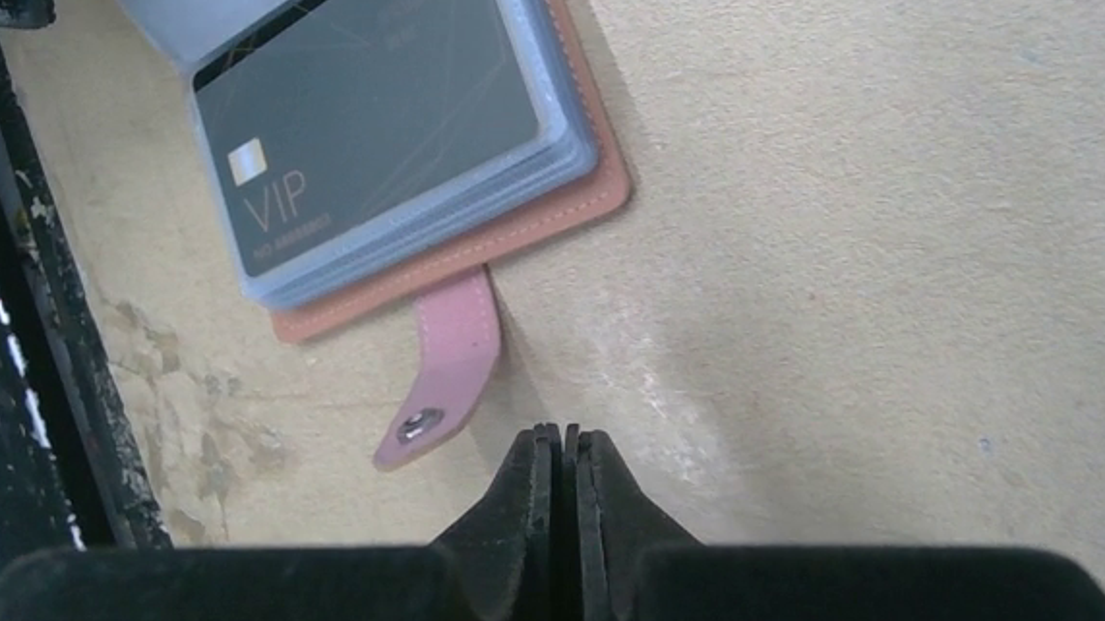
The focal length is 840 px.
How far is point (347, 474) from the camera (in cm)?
22.1
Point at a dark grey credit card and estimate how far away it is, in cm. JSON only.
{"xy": [366, 97], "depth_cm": 18.1}
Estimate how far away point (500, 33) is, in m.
0.168
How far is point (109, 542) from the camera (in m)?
0.266
